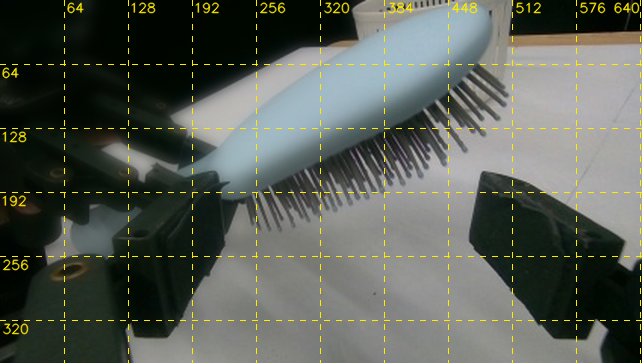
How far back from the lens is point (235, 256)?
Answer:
21.8 centimeters
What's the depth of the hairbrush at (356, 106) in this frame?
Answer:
9.5 centimeters
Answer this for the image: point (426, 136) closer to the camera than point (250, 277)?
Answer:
Yes
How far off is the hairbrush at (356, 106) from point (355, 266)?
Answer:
11.6 centimeters
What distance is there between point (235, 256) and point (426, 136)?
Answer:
15.5 centimeters
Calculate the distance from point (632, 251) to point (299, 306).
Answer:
16.2 centimeters
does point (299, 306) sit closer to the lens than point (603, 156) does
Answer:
Yes
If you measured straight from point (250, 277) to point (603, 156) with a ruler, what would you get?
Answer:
23.3 centimeters
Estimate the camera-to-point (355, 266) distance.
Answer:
18.7 centimeters
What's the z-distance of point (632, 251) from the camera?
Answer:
15.3 centimeters
